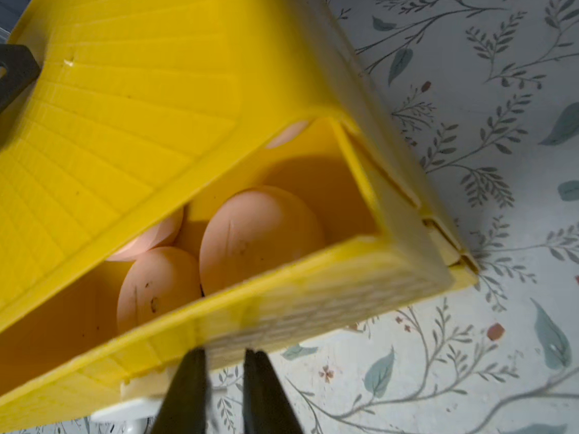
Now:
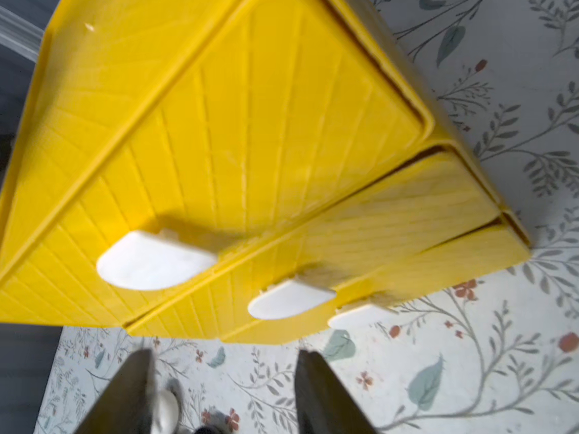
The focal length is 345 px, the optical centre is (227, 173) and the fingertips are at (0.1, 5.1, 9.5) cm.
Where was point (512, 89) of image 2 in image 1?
[452, 110]
